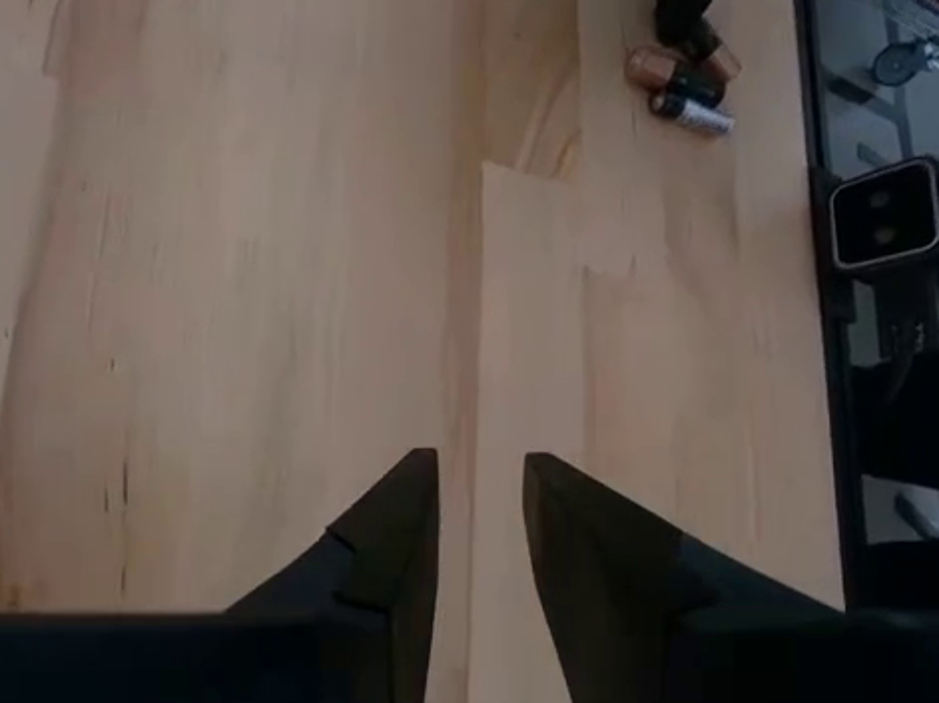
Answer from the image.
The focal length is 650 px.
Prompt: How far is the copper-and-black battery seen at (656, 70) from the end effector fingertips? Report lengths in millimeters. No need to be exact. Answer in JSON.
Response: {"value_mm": 245}

